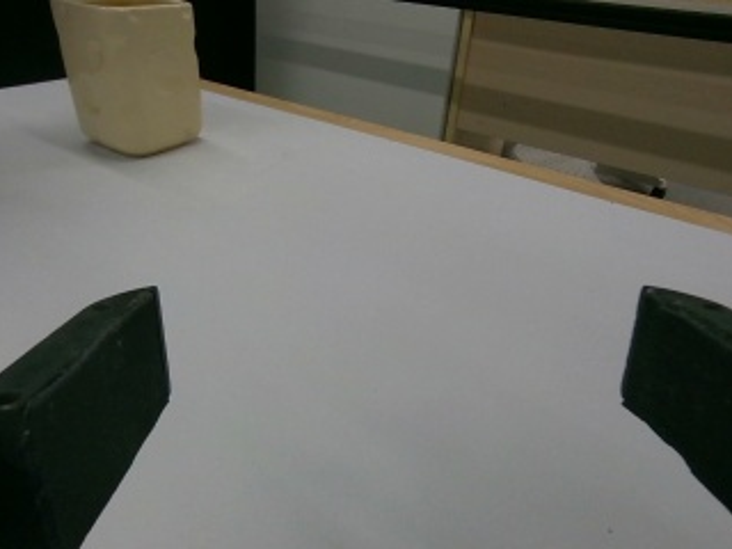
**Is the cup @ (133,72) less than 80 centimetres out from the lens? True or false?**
True

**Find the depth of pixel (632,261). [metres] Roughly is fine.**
Around 0.31 metres

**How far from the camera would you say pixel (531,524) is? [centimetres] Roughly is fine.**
Around 16 centimetres

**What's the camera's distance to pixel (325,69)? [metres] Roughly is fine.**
Around 1.65 metres

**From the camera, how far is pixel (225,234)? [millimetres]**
Around 303 millimetres

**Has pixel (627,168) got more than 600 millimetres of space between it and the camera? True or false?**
True

